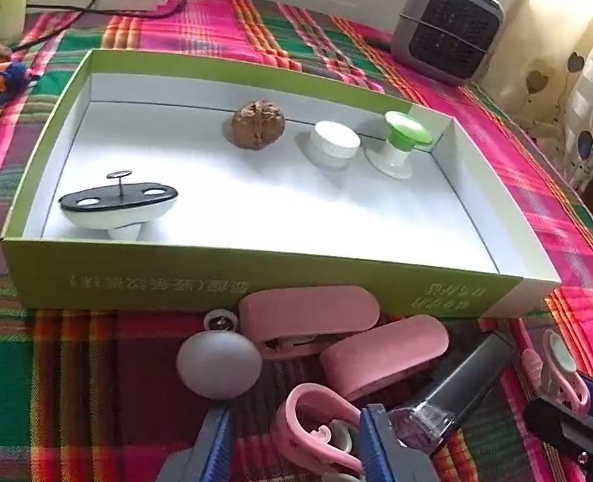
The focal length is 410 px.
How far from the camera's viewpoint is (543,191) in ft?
1.15

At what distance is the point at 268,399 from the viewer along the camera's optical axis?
0.13 m

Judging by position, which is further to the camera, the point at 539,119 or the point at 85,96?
the point at 539,119

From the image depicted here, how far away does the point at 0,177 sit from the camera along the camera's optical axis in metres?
0.16

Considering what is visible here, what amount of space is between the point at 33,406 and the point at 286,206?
0.14 metres

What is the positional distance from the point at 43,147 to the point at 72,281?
2.31 inches

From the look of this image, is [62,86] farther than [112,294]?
Yes

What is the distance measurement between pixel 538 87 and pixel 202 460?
2.692 ft

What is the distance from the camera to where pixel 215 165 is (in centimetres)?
20.2

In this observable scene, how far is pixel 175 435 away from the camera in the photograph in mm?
112

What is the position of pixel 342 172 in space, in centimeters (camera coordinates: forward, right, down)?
(23.4, 2.6, -4.0)

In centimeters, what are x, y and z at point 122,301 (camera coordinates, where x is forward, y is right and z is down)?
(12.8, -5.9, 1.9)

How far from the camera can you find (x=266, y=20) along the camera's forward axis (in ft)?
1.36

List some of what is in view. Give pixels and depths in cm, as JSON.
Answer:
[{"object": "grey heater", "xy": [448, 28], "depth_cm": 40.7}, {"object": "black tube", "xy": [455, 393], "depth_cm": 12.5}, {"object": "walnut", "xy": [256, 125], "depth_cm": 20.7}, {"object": "grey ball", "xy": [218, 363], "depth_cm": 11.2}, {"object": "pink hook clip", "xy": [312, 427], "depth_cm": 12.0}, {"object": "green-topped spool", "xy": [399, 144], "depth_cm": 24.0}]

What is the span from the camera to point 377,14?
60.8cm

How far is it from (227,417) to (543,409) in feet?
0.45

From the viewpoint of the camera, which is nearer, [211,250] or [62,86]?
[211,250]

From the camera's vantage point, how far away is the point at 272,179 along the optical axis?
0.687 ft
